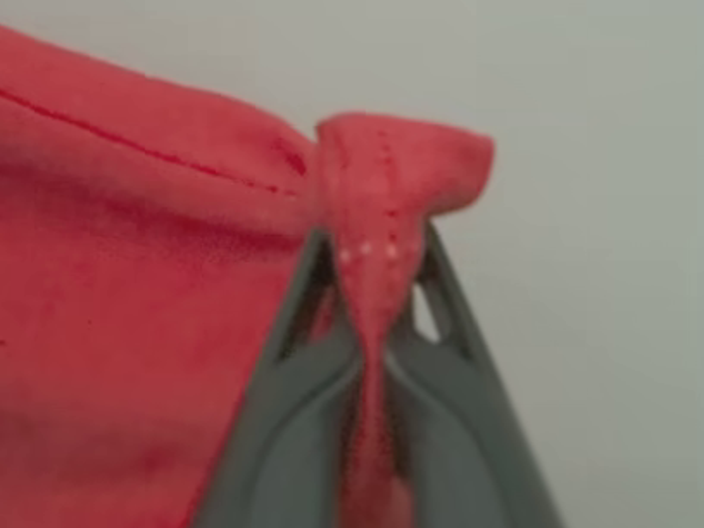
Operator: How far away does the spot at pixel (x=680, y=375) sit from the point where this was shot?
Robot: Around 0.26 metres.
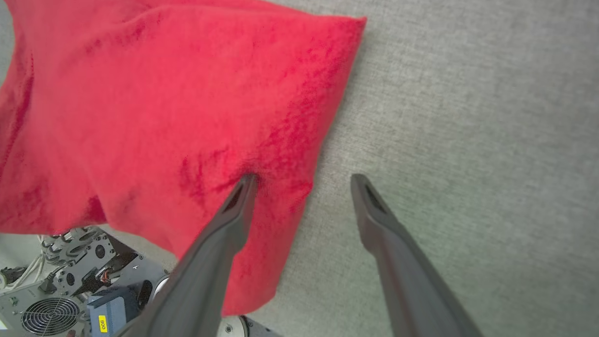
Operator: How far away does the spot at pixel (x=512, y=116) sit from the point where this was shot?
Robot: Around 0.10 metres.
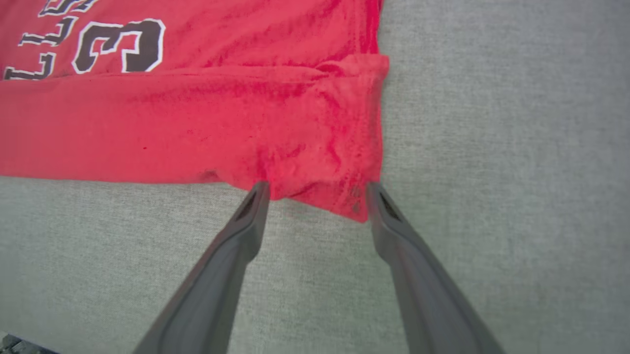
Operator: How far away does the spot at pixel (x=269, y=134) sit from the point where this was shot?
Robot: Around 0.14 metres.
